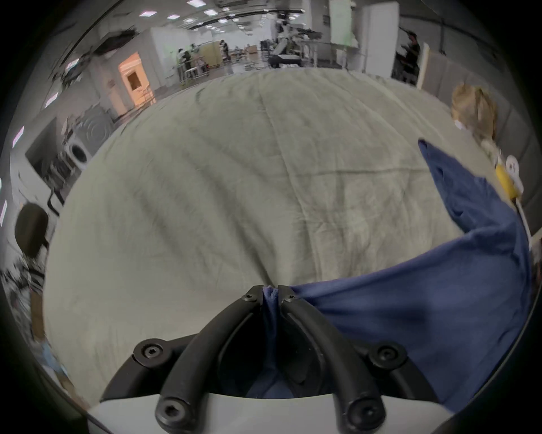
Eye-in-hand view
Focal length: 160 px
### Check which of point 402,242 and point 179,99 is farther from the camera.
point 179,99

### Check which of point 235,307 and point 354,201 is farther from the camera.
point 354,201

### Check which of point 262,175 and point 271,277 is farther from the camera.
point 262,175

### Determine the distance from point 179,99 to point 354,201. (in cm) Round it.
62

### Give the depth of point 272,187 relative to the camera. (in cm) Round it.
14

